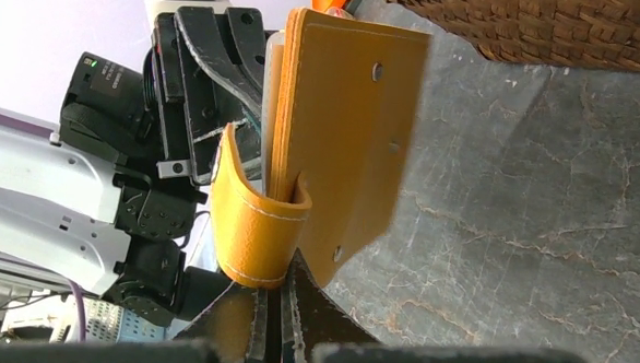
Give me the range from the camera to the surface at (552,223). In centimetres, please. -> It's 21.3 centimetres away.
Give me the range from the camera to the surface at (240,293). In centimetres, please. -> It's 10.0 centimetres away.
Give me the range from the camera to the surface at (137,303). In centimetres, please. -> It's 46.4 centimetres away.
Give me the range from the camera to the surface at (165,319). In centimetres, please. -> It's 48.9 centimetres away.
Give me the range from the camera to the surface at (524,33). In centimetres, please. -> It's 21.5 centimetres away.
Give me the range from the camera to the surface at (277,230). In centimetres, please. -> It's 9.8 centimetres away.
